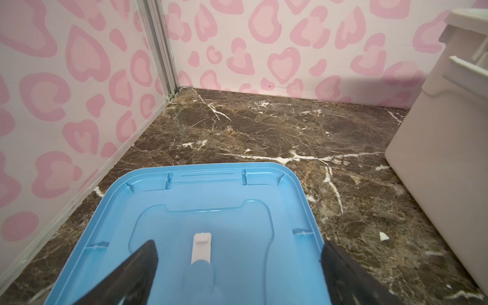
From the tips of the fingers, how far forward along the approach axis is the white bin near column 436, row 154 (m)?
0.101 meters.
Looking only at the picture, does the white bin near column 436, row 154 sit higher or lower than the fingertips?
Higher.
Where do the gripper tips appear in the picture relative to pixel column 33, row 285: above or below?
Above.
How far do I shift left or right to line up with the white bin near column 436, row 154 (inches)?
Right: 8.6 inches.
